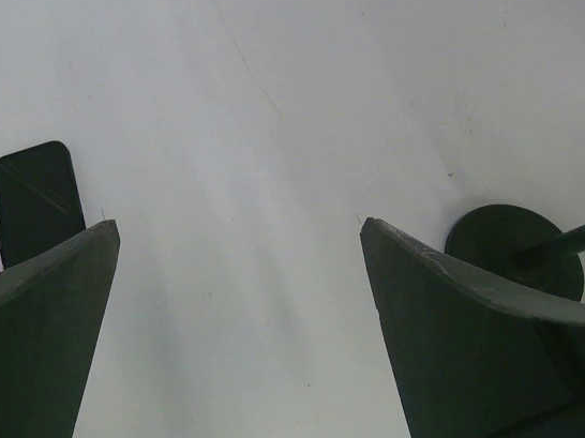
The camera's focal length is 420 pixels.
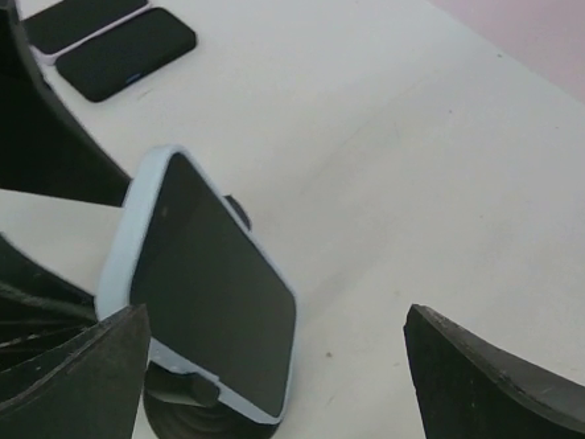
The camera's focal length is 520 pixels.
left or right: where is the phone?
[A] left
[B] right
[A]
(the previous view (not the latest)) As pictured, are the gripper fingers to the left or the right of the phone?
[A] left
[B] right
[B]
